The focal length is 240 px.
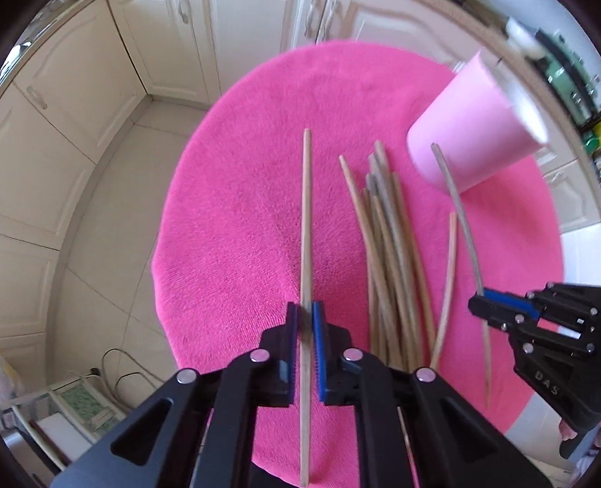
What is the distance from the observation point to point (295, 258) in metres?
0.151

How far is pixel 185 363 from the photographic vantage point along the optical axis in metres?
0.128

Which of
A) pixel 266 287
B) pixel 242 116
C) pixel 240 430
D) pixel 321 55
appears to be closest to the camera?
pixel 240 430

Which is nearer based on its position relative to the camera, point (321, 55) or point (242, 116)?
point (242, 116)

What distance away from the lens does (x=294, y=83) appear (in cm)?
17.9

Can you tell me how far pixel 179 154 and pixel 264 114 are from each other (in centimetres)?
88.3

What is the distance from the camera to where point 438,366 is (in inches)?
5.55

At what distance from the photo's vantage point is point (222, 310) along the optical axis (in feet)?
0.452

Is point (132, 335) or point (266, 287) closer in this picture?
point (266, 287)

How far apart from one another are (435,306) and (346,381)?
128mm

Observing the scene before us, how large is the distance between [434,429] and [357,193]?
0.144 m

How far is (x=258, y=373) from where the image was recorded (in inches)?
2.80

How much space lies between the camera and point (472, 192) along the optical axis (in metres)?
0.188

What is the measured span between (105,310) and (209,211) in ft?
3.186

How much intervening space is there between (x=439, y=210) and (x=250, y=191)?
6.04 inches

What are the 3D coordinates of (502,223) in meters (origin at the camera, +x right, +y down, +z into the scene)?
(0.223, -0.024, 0.190)

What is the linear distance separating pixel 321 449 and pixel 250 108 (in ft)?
0.897

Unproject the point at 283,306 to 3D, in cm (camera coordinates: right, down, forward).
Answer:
(-1.0, 3.9, 14.4)

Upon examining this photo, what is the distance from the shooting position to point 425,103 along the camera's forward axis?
0.658 feet

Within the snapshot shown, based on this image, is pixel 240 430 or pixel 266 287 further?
pixel 266 287

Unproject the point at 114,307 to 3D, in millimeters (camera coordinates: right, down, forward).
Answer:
(-753, 252, 710)

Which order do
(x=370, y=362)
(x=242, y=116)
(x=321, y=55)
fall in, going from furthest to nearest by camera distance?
(x=321, y=55) → (x=242, y=116) → (x=370, y=362)

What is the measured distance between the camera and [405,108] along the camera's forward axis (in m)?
0.192
